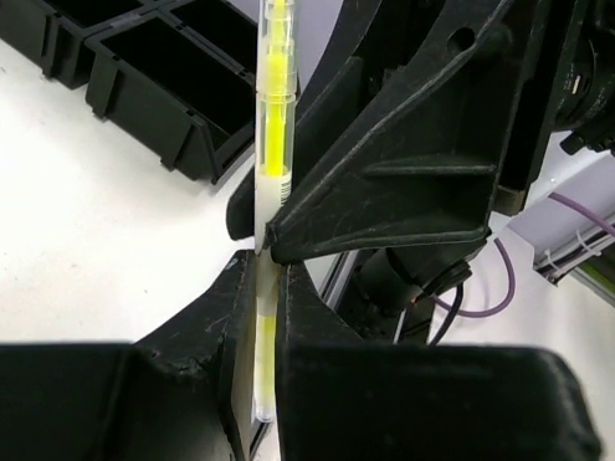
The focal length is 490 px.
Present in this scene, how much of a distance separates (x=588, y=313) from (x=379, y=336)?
1.445 ft

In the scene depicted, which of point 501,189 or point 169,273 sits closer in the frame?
point 501,189

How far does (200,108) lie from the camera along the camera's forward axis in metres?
0.586

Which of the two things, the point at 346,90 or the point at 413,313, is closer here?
the point at 346,90

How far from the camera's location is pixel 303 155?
161 millimetres

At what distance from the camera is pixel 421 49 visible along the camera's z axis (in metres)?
0.141

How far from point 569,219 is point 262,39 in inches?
29.27

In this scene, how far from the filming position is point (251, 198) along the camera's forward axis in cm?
14.9

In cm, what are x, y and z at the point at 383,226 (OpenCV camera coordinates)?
(2.3, -0.1, 14.8)

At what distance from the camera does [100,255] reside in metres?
0.415

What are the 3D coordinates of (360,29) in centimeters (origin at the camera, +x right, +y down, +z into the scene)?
(1.8, -6.8, 16.3)

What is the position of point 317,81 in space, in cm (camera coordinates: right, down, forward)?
(0.3, -5.0, 16.2)

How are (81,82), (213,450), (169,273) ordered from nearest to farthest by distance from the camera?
1. (213,450)
2. (169,273)
3. (81,82)

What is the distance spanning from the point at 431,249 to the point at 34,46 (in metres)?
0.446

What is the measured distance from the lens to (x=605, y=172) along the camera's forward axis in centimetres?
67.4

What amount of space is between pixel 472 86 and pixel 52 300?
34.9 cm

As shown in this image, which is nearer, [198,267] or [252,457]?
[252,457]

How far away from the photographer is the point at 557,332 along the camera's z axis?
0.691 m

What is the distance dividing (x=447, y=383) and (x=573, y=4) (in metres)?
0.154

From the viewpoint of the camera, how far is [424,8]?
168mm

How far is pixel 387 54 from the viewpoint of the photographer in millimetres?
172

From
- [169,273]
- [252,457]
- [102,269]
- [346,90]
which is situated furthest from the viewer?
[169,273]

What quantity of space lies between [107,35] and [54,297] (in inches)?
10.27
